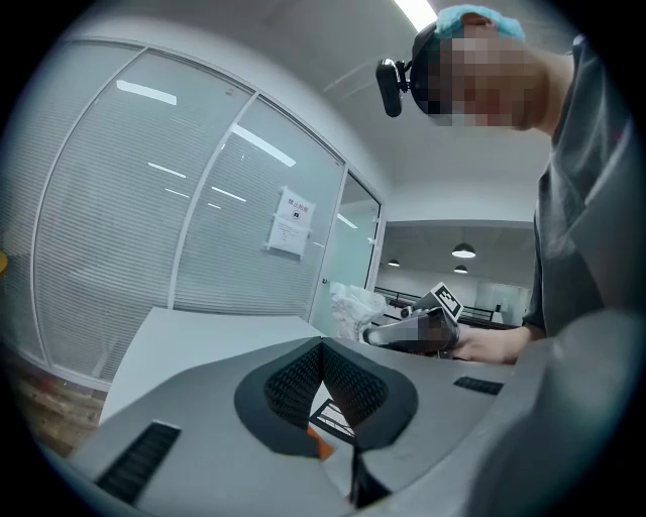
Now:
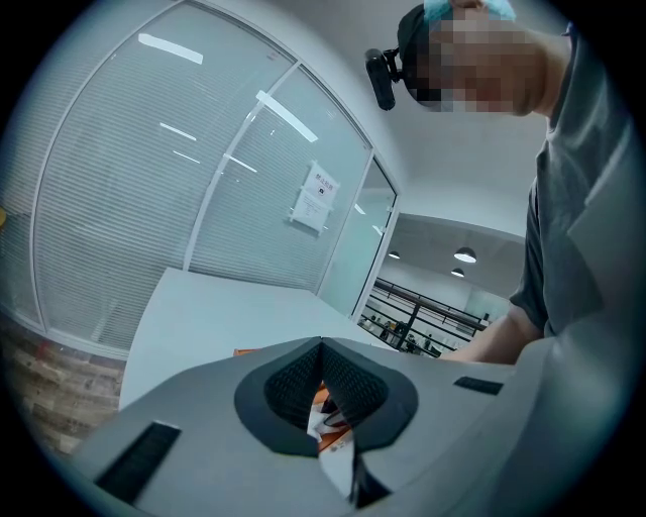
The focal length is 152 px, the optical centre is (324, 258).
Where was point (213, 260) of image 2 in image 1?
[195, 296]
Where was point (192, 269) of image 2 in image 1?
[176, 306]
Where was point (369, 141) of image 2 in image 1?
[342, 158]
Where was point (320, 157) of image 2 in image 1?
[291, 180]
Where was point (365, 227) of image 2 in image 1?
[356, 241]
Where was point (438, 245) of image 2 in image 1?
[435, 246]
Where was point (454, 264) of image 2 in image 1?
[455, 261]
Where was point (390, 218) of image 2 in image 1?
[377, 229]
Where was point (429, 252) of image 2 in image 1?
[428, 255]
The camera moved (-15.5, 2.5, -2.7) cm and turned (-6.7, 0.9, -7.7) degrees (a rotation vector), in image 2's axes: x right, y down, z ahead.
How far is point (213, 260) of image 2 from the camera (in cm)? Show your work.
In image 1: (195, 296)
Lens distortion: too large to triangulate
Depth ~ 77.1 cm
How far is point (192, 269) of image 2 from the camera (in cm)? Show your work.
In image 1: (176, 306)
Lens distortion: too large to triangulate
Depth ~ 69.5 cm
